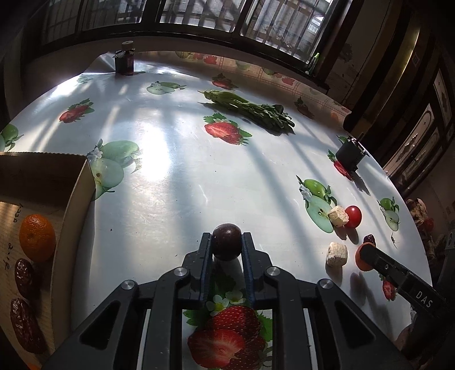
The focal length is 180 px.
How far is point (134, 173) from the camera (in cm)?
15.5
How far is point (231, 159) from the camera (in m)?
0.209
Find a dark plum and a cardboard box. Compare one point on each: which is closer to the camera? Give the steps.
Dark plum: at (226, 241), depth ≈ 11.3 cm
Cardboard box: at (76, 204), depth ≈ 9.1 cm
Compare the depths: 9.1 < 11.3
Closer to the camera: cardboard box
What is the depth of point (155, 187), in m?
0.153
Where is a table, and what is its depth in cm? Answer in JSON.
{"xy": [176, 182], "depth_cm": 16.3}
